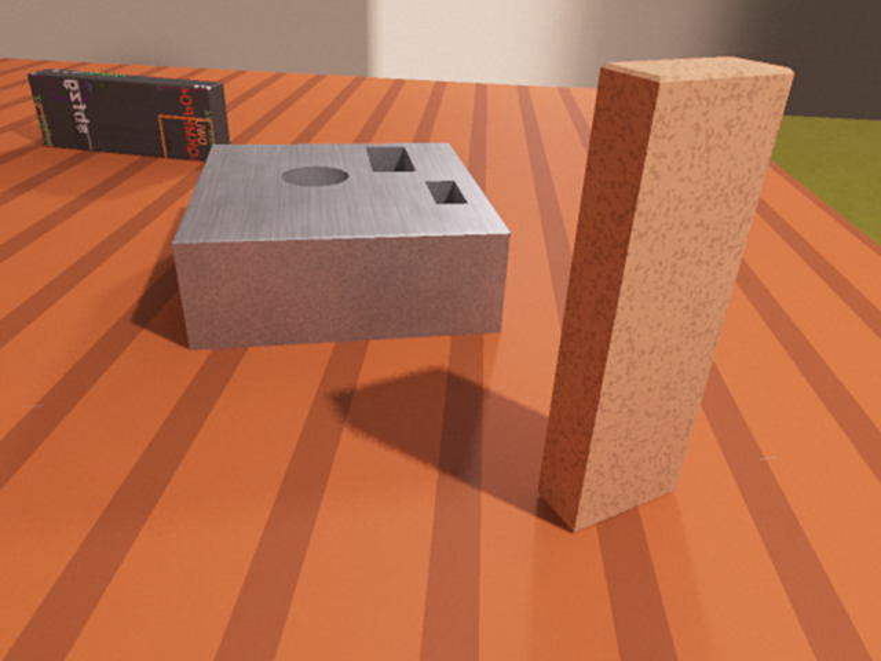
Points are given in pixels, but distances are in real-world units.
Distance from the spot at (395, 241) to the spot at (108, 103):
28.1 centimetres
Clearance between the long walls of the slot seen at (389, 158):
1.8 centimetres
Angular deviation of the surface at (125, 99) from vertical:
0°
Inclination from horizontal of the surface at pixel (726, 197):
90°
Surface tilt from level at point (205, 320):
90°
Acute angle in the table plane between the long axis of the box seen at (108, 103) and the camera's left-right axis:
10°
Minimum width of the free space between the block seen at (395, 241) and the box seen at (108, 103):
10.6 centimetres
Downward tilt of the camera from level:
30°
